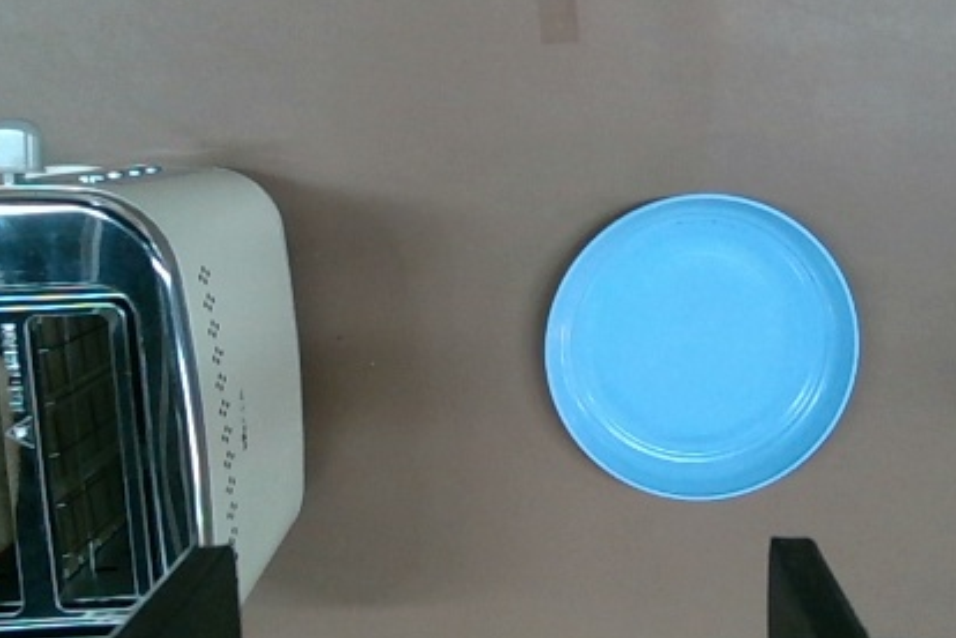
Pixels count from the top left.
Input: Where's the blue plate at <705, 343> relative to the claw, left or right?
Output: right
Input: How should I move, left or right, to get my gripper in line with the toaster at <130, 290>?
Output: left
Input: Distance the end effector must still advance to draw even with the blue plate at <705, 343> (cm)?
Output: 41.2
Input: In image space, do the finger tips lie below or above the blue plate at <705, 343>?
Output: below
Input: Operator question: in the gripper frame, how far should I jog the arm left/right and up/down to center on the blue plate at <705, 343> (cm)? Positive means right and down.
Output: (9.9, 5.3)
